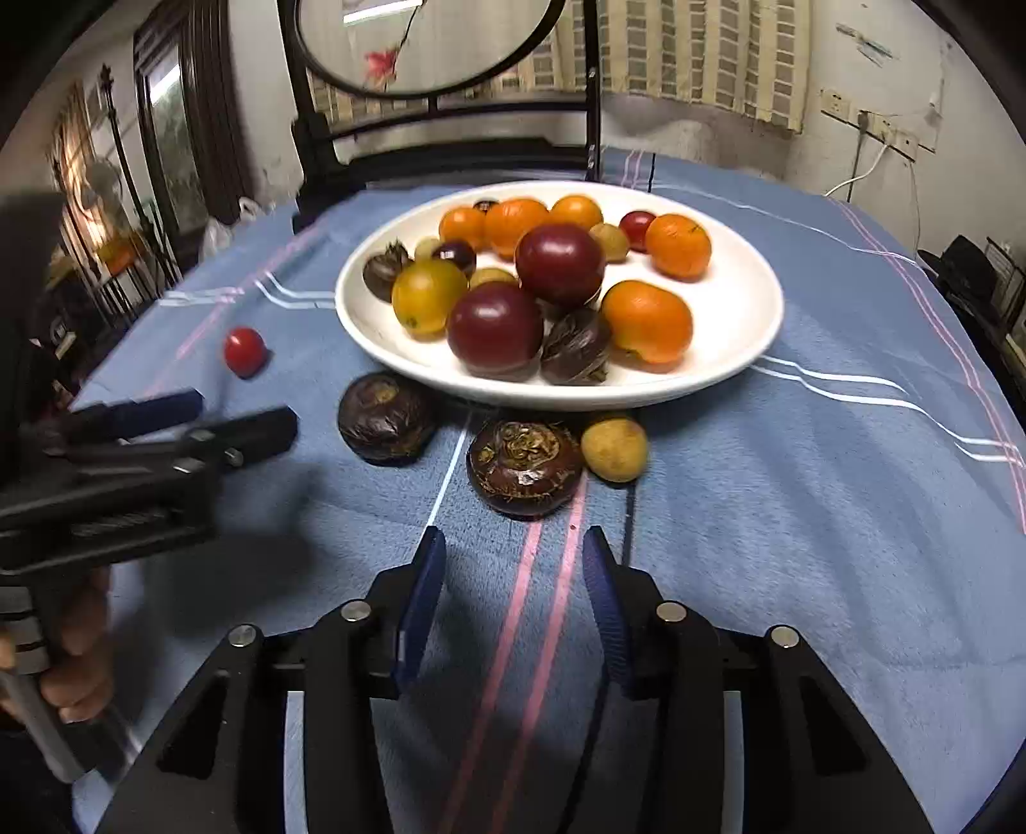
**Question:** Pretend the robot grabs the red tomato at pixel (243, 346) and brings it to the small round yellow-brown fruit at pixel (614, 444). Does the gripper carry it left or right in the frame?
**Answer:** right

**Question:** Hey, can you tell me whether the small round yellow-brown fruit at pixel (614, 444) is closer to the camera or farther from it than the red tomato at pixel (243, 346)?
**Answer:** closer

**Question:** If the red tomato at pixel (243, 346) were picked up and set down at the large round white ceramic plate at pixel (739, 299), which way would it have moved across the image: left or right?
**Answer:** right

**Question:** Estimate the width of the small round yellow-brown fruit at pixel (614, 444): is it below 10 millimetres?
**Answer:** no

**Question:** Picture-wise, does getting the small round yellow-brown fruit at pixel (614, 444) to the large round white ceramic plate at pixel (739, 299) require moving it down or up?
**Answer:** up

